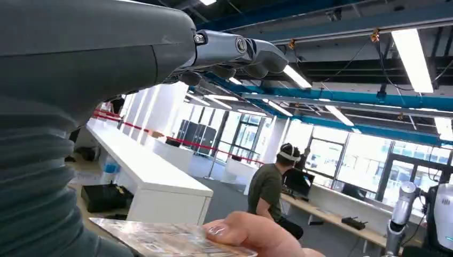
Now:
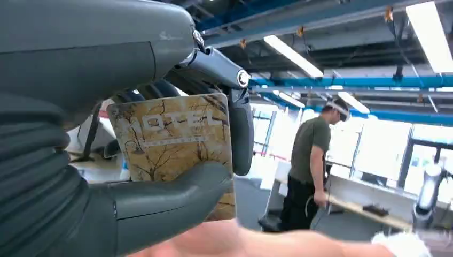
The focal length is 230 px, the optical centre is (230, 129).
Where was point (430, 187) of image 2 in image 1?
[404, 204]
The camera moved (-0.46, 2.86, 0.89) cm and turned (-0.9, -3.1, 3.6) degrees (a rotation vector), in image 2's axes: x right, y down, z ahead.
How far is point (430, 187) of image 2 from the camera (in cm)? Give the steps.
In image 1: (404, 204)
Lens distortion: small
Corrected for the turn = (404, 204) rotated by (0.9, 3.1, -3.6) degrees = (428, 191)
Disparity in y = 191 - 187 = 4 px, too small to triangulate
Depth ≈ 143.9 cm
